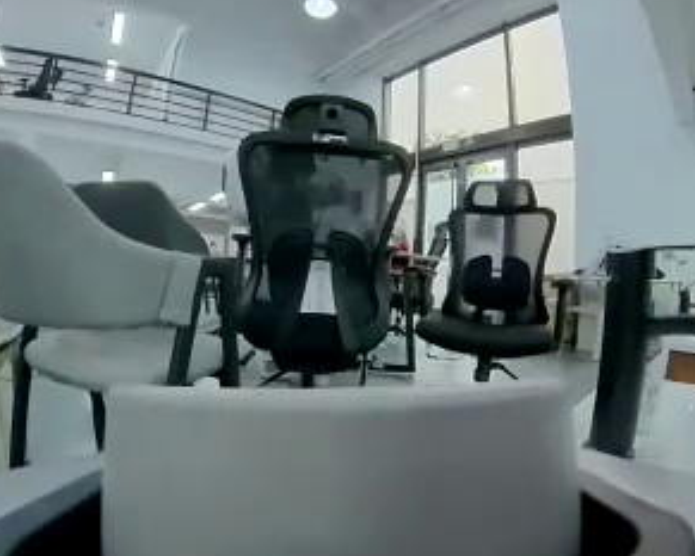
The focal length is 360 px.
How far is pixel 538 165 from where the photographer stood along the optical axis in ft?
13.32

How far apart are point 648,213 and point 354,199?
10.854ft

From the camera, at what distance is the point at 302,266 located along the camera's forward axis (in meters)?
1.06

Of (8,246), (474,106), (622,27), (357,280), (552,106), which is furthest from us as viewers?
(474,106)

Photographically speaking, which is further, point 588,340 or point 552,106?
point 552,106

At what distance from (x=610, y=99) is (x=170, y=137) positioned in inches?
220.46

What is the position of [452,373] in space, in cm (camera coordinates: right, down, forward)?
(65.8, 59.9, 218.1)

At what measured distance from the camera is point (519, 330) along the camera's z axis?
1.27m

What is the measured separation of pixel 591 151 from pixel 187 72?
5.76 metres

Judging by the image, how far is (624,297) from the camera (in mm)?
257

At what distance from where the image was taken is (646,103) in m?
2.73

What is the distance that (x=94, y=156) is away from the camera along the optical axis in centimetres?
449.9

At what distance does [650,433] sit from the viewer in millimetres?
289

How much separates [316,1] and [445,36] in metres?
1.99

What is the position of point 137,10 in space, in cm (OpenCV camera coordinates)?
(-319.5, -411.5, 425.1)

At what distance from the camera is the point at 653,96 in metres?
2.66

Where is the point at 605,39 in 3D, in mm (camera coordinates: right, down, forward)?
(2774, -2528, 2960)

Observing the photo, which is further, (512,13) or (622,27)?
(512,13)

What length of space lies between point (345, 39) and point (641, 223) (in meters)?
5.44

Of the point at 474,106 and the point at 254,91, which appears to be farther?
the point at 254,91

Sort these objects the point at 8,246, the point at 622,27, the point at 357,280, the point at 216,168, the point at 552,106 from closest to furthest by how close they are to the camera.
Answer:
the point at 8,246 < the point at 357,280 < the point at 622,27 < the point at 552,106 < the point at 216,168

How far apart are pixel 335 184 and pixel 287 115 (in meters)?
0.26

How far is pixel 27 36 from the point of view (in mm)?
3862
